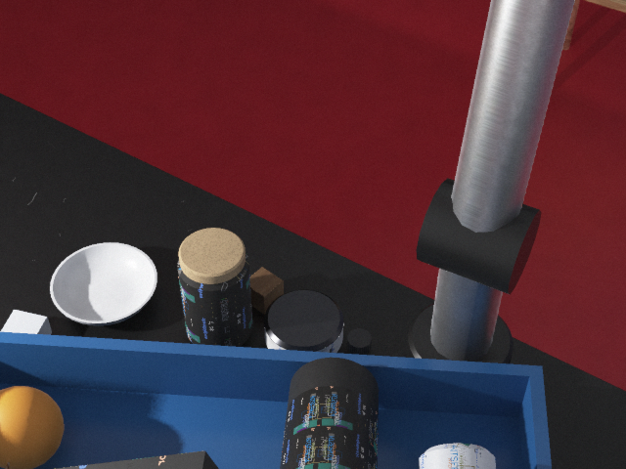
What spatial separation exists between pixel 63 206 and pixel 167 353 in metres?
0.329

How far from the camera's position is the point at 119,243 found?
1.181 m

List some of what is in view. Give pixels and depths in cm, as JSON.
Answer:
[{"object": "jar", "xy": [215, 287], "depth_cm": 102.7}, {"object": "bowl", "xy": [104, 283], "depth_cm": 117.1}]

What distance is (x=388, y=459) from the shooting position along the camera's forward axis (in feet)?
3.339

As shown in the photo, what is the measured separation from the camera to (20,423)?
37.62 inches

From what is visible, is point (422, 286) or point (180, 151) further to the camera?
point (180, 151)

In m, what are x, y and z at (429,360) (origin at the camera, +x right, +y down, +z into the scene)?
(0.115, 0.123, 1.012)

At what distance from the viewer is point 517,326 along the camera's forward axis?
2.311 metres

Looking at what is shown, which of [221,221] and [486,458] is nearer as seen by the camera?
[486,458]

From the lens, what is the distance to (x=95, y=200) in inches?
49.91

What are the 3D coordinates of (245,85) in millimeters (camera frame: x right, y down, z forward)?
(-191, -418, 2894)

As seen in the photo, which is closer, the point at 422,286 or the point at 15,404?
the point at 15,404

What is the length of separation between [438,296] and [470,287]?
0.173ft

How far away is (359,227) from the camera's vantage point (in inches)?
99.21

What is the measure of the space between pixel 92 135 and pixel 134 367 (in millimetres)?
1802

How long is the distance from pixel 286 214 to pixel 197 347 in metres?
1.536

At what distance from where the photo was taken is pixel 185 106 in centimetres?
283.2

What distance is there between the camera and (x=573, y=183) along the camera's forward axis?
2.628 m
